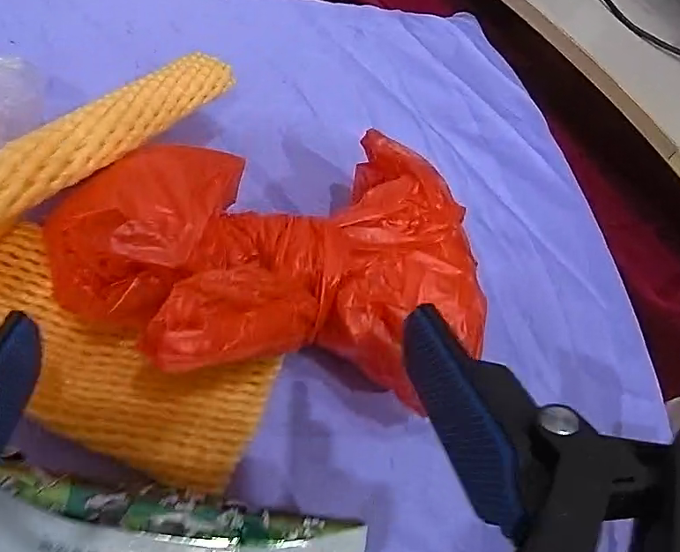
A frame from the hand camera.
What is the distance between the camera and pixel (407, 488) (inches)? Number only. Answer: 8.0
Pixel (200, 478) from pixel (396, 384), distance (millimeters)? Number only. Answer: 69
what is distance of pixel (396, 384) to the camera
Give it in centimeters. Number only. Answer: 17.8
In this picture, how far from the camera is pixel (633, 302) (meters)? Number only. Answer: 0.471
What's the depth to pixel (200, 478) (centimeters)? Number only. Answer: 16.2
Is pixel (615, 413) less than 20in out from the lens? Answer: Yes.
